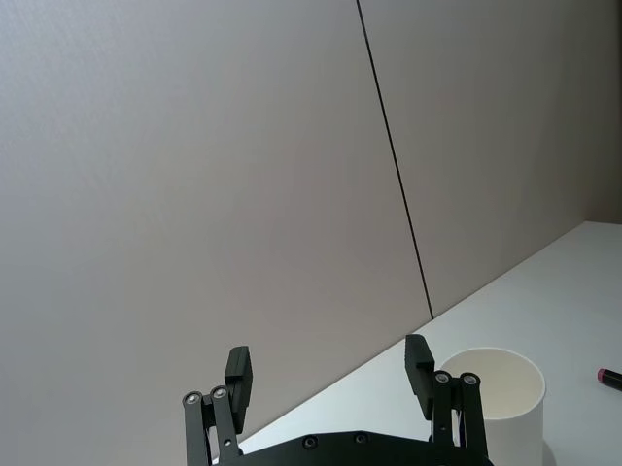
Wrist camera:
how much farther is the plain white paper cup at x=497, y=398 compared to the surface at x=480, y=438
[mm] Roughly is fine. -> 234
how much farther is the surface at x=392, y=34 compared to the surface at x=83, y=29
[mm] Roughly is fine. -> 159
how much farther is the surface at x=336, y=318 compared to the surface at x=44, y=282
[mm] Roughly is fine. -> 172
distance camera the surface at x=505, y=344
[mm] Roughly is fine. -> 526
